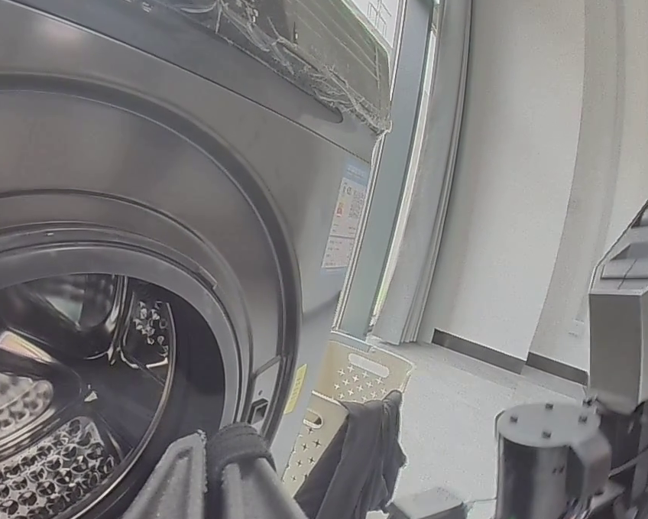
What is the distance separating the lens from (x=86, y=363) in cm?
50.6

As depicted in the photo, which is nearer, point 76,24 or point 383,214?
point 76,24

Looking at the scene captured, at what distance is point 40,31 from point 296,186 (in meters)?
0.207

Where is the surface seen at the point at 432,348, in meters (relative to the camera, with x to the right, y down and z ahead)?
(0.656, 0.526, 2.403)

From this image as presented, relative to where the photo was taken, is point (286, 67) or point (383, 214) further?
point (383, 214)

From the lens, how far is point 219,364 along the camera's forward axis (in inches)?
11.42

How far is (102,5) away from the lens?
127 mm

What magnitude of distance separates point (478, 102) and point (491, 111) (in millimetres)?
97

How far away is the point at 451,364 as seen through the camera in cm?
221.5

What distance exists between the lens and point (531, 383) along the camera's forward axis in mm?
2176

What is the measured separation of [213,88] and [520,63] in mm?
2572

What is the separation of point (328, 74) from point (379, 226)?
1.848 meters

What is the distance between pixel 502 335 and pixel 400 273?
28.22 inches

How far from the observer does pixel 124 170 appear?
0.568 ft

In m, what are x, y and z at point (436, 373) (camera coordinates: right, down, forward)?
(0.574, 0.561, 2.004)

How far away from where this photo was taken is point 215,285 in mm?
253

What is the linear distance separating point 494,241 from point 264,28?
2308 millimetres

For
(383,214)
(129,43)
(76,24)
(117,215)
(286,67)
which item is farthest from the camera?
(383,214)

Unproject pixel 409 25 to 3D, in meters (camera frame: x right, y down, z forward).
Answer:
(0.516, -1.226, 1.976)

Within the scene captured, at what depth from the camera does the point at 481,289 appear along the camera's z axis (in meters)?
2.323

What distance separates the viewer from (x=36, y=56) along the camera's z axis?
113mm

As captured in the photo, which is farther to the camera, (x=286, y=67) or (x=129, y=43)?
(x=286, y=67)

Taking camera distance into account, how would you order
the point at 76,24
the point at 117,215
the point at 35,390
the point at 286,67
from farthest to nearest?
the point at 35,390 > the point at 286,67 > the point at 117,215 > the point at 76,24
